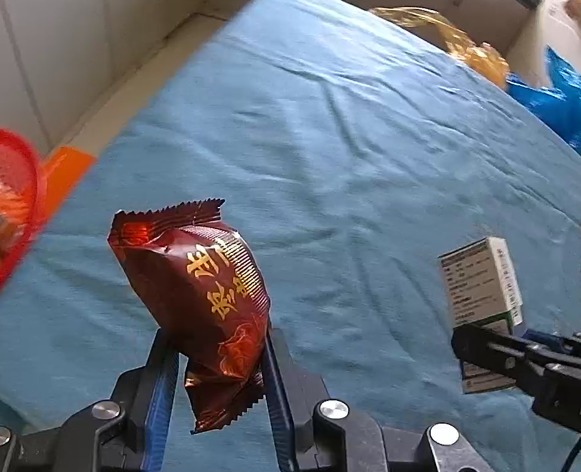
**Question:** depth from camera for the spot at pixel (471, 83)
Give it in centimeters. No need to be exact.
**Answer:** Somewhere near 54 cm.

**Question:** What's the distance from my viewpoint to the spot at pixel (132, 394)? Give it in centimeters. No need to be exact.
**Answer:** 8 cm from the camera.

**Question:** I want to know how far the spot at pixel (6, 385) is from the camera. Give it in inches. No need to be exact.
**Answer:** 7 in, roughly.

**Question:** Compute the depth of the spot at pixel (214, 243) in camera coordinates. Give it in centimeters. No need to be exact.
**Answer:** It's 11 cm away.

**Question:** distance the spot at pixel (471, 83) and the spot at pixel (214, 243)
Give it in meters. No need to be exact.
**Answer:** Looks like 0.61 m.

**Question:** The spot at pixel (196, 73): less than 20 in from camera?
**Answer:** Yes

